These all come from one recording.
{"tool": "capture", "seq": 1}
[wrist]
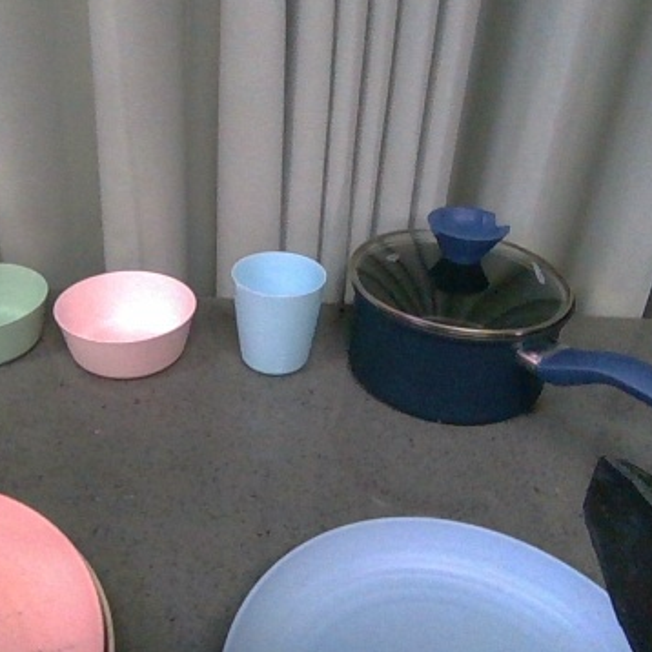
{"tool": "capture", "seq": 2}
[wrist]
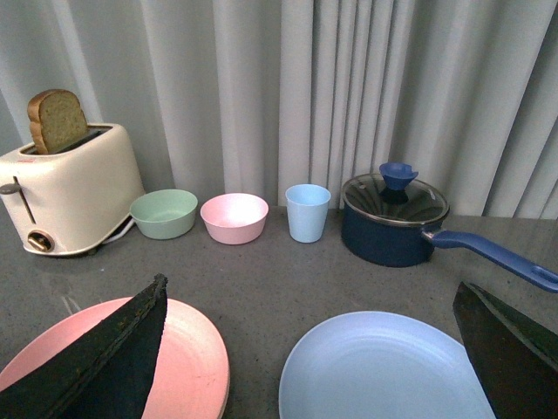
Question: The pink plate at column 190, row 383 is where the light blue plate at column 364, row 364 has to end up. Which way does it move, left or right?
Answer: left

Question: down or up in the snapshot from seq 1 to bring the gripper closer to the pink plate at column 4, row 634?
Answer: down

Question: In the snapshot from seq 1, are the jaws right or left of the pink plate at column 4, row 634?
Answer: right

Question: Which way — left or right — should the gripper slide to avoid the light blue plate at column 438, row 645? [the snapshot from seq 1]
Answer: left

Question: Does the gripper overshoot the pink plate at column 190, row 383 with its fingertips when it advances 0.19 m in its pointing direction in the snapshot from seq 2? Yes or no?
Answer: yes

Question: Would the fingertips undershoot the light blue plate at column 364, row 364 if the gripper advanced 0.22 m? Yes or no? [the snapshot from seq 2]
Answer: no

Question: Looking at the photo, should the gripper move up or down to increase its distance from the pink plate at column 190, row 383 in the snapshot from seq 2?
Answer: up

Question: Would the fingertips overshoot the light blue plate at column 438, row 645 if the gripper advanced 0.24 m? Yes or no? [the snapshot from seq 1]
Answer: yes

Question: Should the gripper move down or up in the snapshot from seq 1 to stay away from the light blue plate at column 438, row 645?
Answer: up

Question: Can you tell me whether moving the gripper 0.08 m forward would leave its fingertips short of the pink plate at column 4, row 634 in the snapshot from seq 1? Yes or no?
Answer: yes

